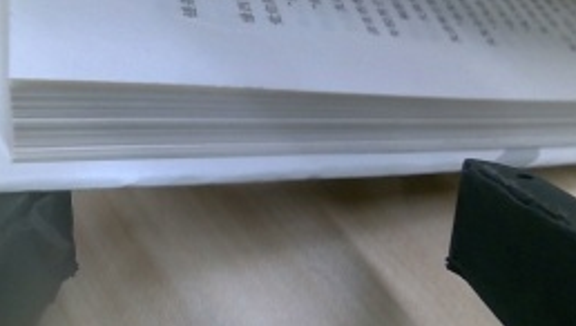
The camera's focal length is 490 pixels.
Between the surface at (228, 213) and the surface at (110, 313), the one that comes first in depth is the surface at (110, 313).
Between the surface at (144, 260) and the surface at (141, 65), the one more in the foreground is the surface at (141, 65).
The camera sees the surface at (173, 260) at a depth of 117 mm.
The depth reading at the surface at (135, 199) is 123 mm.
